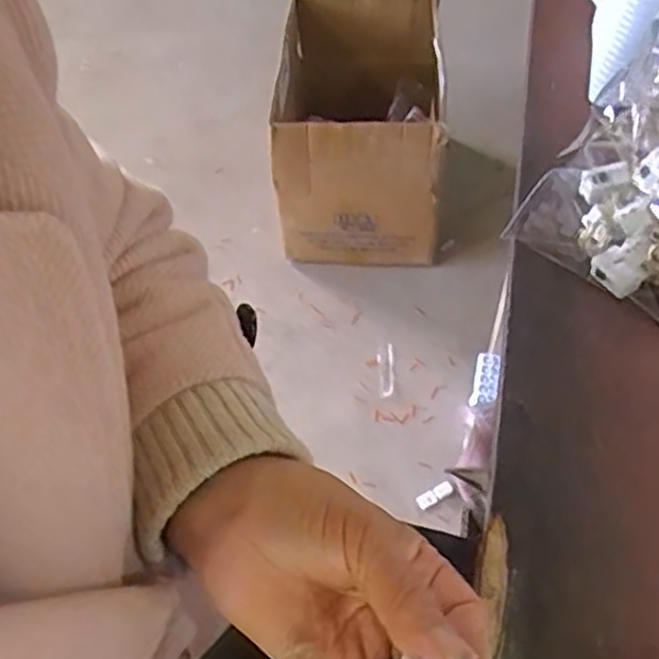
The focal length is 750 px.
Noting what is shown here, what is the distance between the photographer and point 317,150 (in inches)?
46.65

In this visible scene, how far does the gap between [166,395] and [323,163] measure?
0.914 meters

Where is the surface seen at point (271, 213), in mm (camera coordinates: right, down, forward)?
(-118, -238, 1535)

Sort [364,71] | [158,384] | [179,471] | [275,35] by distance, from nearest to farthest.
[179,471], [158,384], [364,71], [275,35]

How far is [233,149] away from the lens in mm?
1596

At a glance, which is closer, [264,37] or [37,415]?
[37,415]

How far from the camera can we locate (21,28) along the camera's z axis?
0.871 ft

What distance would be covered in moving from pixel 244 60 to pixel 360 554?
1594mm

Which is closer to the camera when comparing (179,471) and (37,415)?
(37,415)

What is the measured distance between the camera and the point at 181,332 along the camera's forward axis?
0.357 m

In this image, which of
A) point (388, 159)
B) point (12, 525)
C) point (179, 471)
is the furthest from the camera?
point (388, 159)

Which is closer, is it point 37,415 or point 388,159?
point 37,415

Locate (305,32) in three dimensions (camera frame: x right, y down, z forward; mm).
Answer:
(-45, -565, 1424)

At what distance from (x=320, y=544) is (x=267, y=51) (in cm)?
157.8

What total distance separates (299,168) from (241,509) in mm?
984

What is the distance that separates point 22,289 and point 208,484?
0.335 feet

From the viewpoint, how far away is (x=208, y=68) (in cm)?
171.6

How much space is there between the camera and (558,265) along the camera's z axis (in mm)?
438

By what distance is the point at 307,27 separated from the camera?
1415 mm

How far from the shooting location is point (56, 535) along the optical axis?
264mm

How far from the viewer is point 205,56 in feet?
5.697

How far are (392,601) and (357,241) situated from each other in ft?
3.492

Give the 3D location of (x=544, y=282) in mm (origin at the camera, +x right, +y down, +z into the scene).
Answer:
(124, -27, 429)
